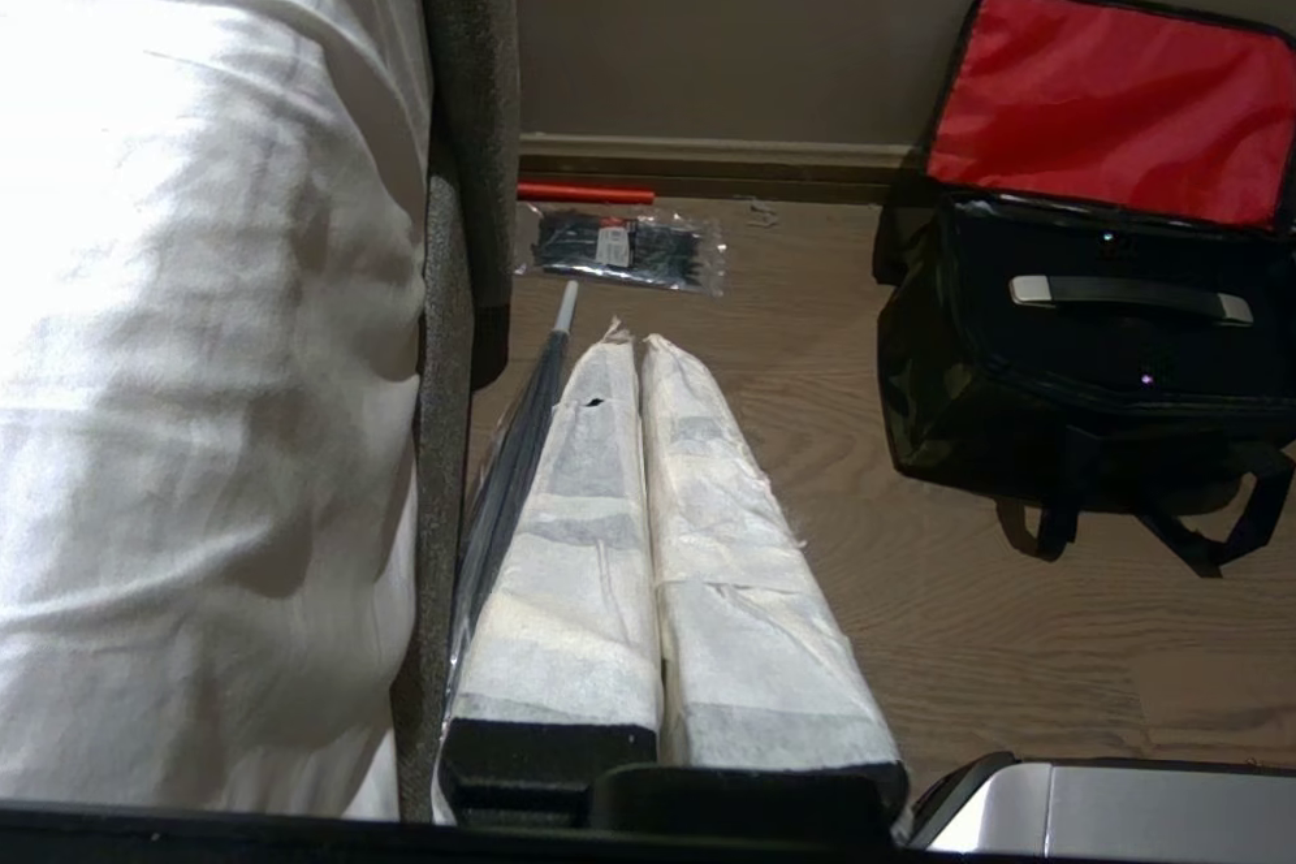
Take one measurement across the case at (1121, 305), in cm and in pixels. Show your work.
Physical size ≈ 47.5 cm
Edges: (1074, 537), (1183, 9)
Size in the image = √((1183 − 1074)² + (537 − 9)²) = 539 px
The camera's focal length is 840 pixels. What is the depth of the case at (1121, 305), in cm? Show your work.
Depth = focal length × physical size / size in the image = 840 × 47.5 / 539 = 74.0 cm
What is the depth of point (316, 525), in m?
0.288
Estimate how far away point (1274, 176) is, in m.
0.732
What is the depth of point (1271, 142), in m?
0.732
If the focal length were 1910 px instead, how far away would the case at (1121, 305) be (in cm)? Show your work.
Depth = focal length × physical size / size in the image = 1910 × 47.5 / 539 = 168.3 cm
